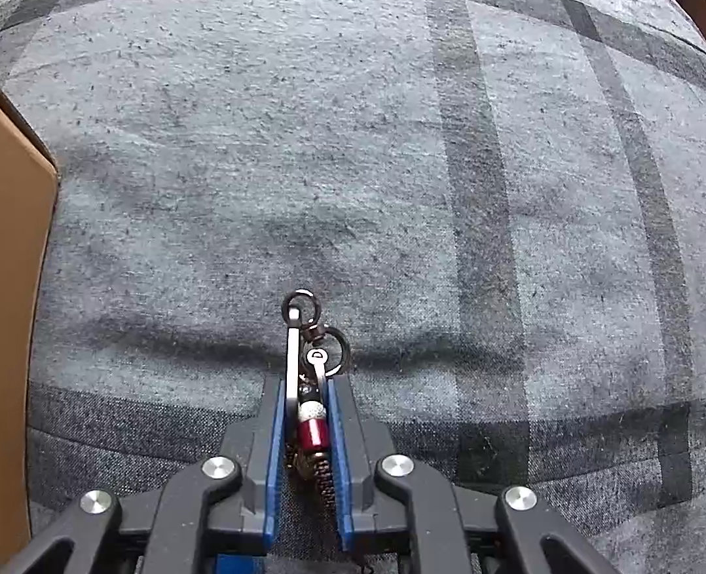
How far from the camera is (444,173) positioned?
16.8 centimetres

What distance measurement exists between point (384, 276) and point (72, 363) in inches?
5.10

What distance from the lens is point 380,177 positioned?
0.540 feet

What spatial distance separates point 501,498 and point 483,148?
0.15 meters

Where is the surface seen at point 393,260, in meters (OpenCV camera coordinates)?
(0.016, -0.010, 0.155)

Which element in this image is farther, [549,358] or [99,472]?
[549,358]

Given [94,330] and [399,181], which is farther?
[399,181]

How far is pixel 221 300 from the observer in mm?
146

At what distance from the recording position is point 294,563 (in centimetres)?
12.2

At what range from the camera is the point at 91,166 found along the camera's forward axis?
5.98 inches

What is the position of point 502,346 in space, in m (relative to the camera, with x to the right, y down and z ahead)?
(0.059, 0.023, 0.149)

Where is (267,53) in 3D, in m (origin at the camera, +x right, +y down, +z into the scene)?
(-0.041, -0.120, 0.179)

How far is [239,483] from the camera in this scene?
0.07 meters

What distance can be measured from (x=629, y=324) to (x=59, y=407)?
0.25 metres

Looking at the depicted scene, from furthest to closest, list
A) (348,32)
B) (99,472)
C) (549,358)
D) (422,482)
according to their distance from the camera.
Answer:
(348,32)
(549,358)
(99,472)
(422,482)

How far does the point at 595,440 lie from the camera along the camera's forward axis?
0.14 metres

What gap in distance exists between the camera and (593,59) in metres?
0.21

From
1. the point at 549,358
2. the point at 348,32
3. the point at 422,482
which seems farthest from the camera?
the point at 348,32

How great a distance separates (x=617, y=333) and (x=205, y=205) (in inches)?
7.44

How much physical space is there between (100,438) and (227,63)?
7.25 inches

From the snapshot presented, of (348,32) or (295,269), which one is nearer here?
(295,269)

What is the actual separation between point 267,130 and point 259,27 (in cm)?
7.7

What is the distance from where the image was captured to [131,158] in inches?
6.11
